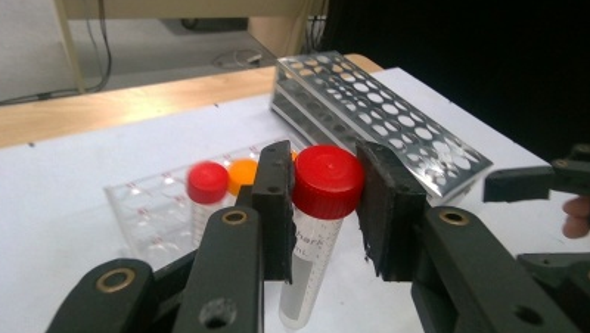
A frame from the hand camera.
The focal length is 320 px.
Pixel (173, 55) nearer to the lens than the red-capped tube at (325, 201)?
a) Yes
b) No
b
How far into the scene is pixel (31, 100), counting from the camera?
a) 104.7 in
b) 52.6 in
b
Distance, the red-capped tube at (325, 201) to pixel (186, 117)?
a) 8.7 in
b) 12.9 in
b
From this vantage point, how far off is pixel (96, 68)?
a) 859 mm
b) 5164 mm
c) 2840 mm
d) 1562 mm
d
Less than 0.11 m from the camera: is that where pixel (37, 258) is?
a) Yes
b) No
b
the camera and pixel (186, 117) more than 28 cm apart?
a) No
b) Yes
b
